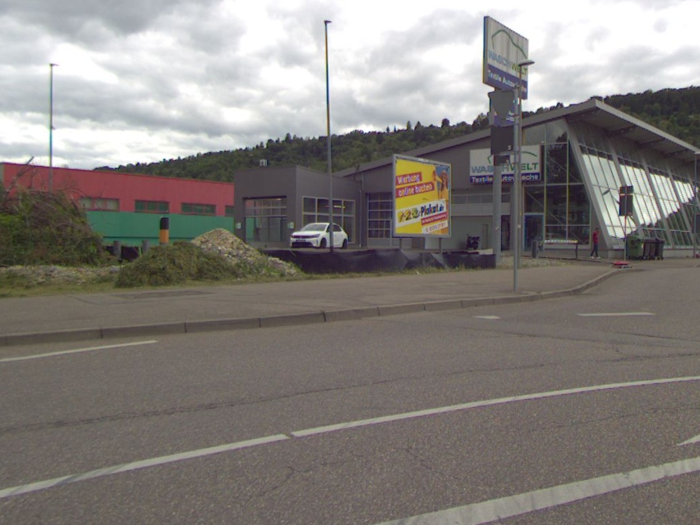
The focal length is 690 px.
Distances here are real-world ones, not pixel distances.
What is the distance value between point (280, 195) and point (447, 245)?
15.3 metres

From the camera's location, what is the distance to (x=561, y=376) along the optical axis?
6777 mm

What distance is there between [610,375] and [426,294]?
5633 millimetres

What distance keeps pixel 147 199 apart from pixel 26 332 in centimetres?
5470

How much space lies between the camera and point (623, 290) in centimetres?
1576

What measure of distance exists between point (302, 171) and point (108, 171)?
60.5 ft

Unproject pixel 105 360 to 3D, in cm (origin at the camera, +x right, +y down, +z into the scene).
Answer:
(-254, 98, 744)

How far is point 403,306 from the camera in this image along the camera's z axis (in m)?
11.1

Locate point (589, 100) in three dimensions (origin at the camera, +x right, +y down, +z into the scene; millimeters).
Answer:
(14735, -9579, 41531)

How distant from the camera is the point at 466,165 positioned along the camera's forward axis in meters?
47.1

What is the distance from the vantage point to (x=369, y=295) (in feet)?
39.9

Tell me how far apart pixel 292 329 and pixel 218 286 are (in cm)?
487

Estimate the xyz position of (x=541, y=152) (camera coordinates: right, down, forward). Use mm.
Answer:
(12439, -6807, 43979)

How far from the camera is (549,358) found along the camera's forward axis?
767 cm

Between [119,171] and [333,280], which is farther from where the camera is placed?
[119,171]

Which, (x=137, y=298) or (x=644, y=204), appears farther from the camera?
(x=644, y=204)

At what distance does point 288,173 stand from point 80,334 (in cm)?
4048

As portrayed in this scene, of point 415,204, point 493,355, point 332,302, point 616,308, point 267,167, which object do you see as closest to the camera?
point 493,355

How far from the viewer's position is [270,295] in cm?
1205

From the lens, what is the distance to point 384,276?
57.3 feet

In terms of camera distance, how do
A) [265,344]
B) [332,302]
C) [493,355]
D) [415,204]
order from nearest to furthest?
[493,355] < [265,344] < [332,302] < [415,204]

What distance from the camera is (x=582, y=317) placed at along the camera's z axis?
10626 millimetres

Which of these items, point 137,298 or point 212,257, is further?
point 212,257
